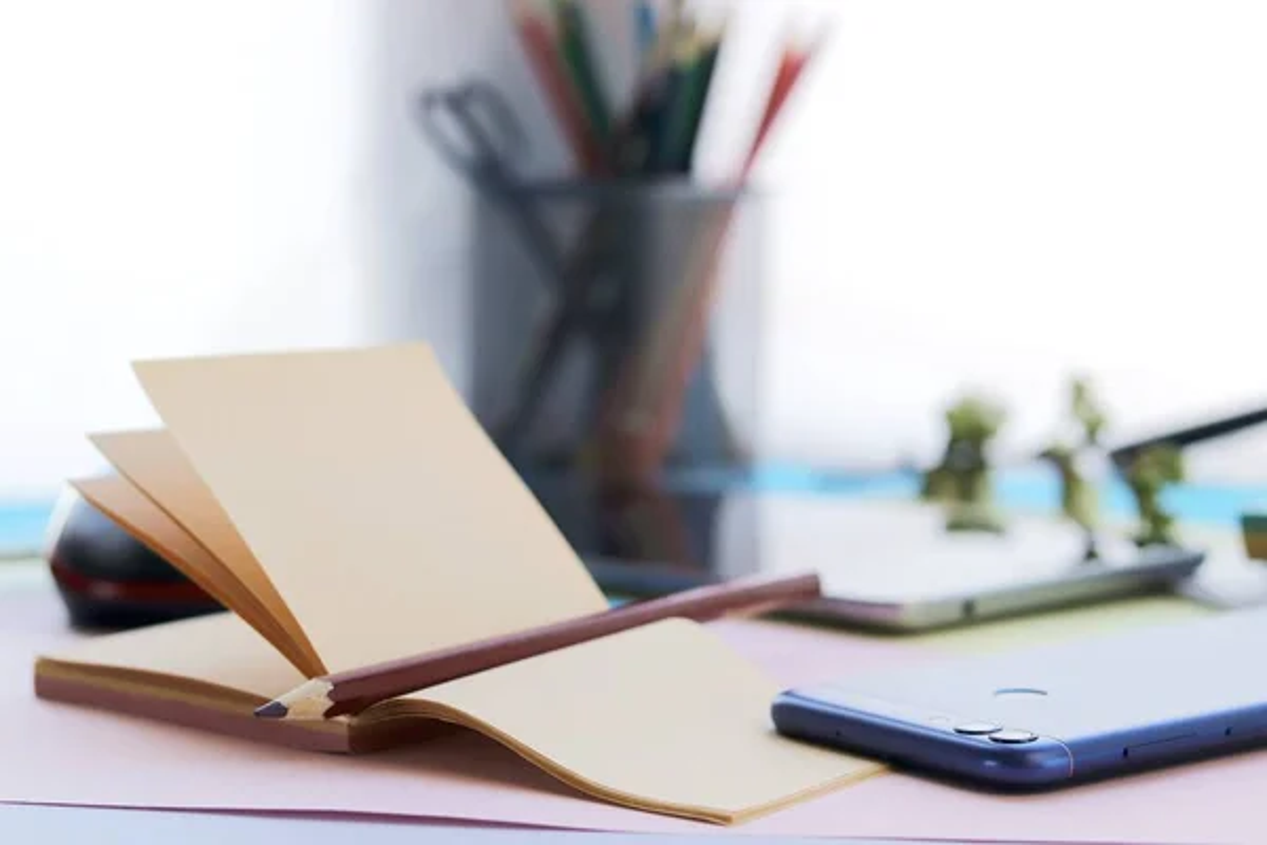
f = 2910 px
> Do you know how wide the colored pencil at (531, 643) is, in centimetres? Number only.
0.6
> Before I go further, how long is the red colored pencil at (683, 326), in centimetres? Number only.
17.6
> What size is the open notebook at (404, 573) along its longest edge, in centimetres? Number only.
19.6
> What's the real length of the tablet at (852, 554), longest dimension, in centimetres? Number only.
18.5
> Tell me the distance from the viewpoint to the tablet at (852, 554). [centimetres] Number only.
84.6
